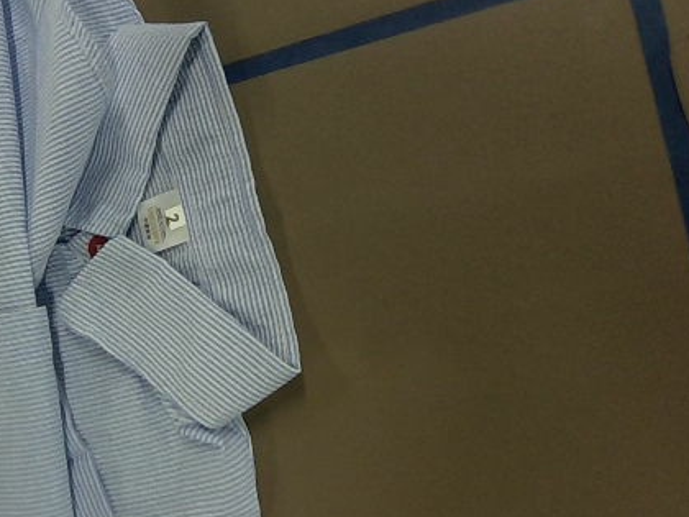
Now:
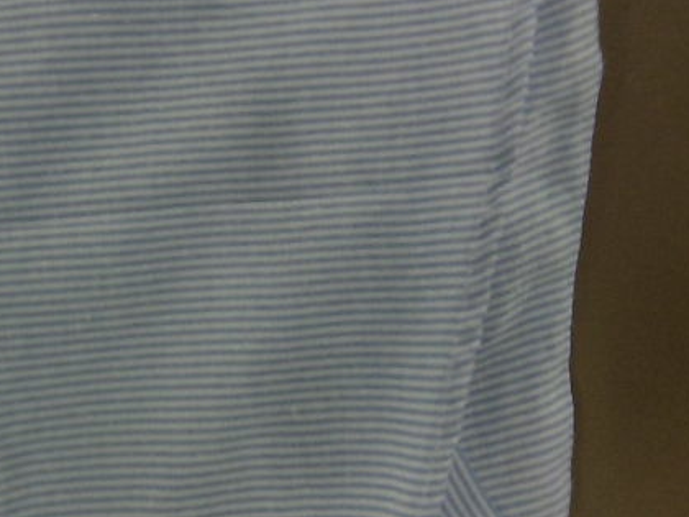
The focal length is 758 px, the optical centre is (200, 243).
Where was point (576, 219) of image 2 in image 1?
out of view
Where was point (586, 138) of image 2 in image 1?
out of view
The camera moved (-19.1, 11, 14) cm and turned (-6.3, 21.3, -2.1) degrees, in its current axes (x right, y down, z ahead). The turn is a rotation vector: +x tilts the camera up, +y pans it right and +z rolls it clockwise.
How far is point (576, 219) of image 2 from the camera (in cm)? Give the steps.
Same point in image 1: out of view, so can't triangulate
Depth ≈ 18.0 cm
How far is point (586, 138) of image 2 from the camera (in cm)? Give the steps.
Same point in image 1: out of view, so can't triangulate
Depth ≈ 17.9 cm
